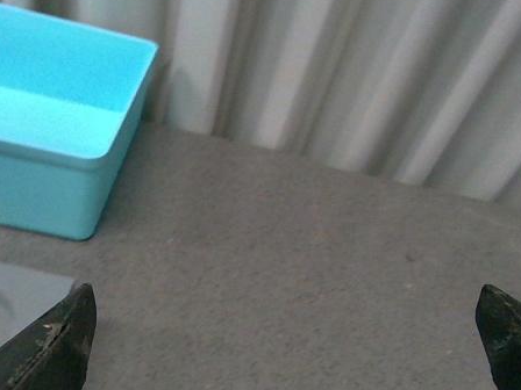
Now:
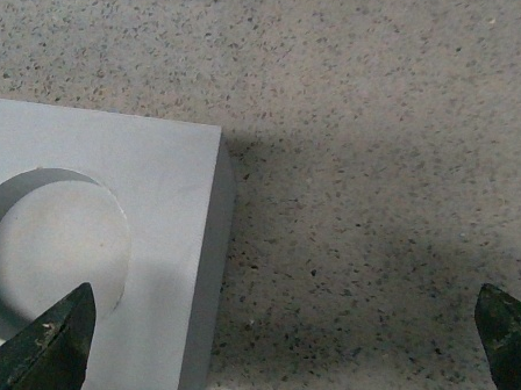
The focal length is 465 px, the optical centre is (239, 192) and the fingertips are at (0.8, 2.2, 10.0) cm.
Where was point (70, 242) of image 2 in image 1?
out of view
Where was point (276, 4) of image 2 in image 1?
[117, 251]
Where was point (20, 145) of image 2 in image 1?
out of view
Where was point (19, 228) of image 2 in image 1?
out of view
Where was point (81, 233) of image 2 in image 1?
out of view
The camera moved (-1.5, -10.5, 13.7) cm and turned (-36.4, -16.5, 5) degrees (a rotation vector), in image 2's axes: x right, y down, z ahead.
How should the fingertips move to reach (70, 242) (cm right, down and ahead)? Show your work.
Match in image 1: out of view, so can't triangulate
Depth ≈ 14.0 cm
Right of the camera = (x − centre x) × depth / focal length = (70 − 239) × 14.0 / 465 = -5.1 cm
Down from the camera = (y − centre y) × depth / focal length = (242 − 192) × 14.0 / 465 = 1.5 cm
From the fingertips = (right, down, depth) − fingertips = (-5.1, 1.5, 14.0) − (0.8, 2.2, 10.0) = (-5.9, -0.7, 4.0) cm
Between the fingers? no
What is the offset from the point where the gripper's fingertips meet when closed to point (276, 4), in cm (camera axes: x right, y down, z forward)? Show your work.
Match in image 1: (117, 251)
Lens distortion: small
With the camera's turn undone = (117, 251) rotated by (36.4, 16.5, -5) degrees = (243, -60)
Parallax in y = -60 − 4 = -64 px
Pixels from centre = -60 − 192 = -252 px
Depth = (focal length × move down − pixels from centre × move ahead) / parallax = (465 × (-10.5) − (-252) × 13.7) / (-64) = (-4882.5 − (-3452.4)) / (-64) = -1430.1 / (-64) = 22.3 cm
Right of the camera = (x − centre x) × depth / focal length = (276 − 239) × 22.3 / 465 = 1.8 cm
Down from the camera = (y − centre y) × depth / focal length = (4 − 192) × 22.3 / 465 = -9.0 cm
From the fingertips = (right, down, depth) − fingertips = (1.8, -9.0, 22.3) − (0.8, 2.2, 10.0) = (1.0, -11.2, 12.3) cm
Between the fingers? no
